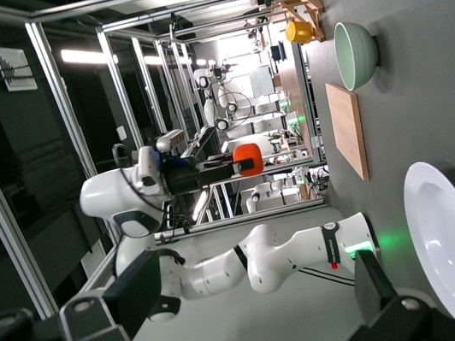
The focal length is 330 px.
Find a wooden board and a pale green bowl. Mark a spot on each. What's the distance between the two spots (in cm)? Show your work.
Wooden board: at (347, 142), depth ≈ 99.9 cm
Pale green bowl: at (356, 54), depth ≈ 58.5 cm
Difference in the image plane ≈ 17.3 cm
Depth difference = 99.9 − 58.5 = 41.4 cm
Total distance = √(difference in the image plane² + depth difference²) = √(17.3² + 41.4²) = 44.9 cm
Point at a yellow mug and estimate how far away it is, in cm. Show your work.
Location: (298, 31)
Edges: (286, 32), (312, 32)
Apparent span = 312 − 286 = 26 px
Physical span ≈ 8.8 cm
Distance from the camera = focal length × physical span / apparent span = 330 × 8.8 / 26 = 111.7 cm
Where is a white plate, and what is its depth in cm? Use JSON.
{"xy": [446, 237], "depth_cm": 47.6}
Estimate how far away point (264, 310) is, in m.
1.093
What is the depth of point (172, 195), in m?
0.651
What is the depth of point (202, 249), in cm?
155.8
